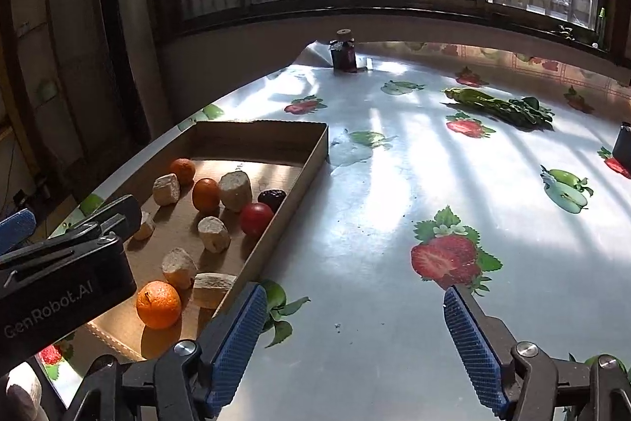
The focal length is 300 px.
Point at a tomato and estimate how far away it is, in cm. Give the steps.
Location: (255, 215)
Endpoints: (244, 232), (264, 203)
Size in the image = sqrt((264 - 244)^2 + (232 - 203)^2) = 35 px
Physical size ≈ 2.9 cm
Depth = focal length * physical size / size in the image = 300 * 2.9 / 35 = 24.9 cm
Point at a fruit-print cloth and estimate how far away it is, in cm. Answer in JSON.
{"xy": [365, 410], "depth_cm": 14.3}
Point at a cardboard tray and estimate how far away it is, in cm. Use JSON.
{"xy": [283, 155], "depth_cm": 35.0}
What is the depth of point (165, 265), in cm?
19.8
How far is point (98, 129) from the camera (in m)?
1.322
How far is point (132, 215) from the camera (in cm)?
11.2
